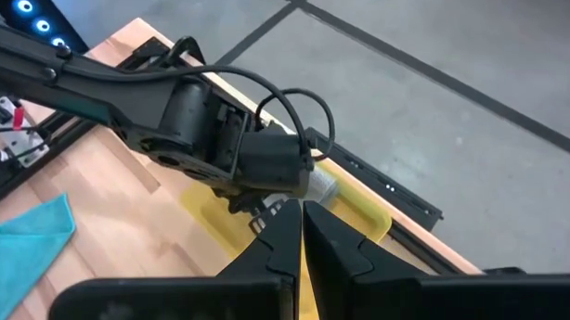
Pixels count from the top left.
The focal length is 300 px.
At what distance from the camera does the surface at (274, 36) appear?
The depth is 1.83 m.
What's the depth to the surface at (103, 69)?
Maybe 0.24 m.
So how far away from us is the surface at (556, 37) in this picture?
About 1.70 m.
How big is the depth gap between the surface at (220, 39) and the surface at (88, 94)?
1.63 m farther.
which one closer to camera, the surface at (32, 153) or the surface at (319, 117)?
The nearer one is the surface at (32, 153).
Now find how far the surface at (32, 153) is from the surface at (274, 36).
I'd say 1.54 m.
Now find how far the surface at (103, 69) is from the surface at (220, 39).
Best guess: 1.77 m.
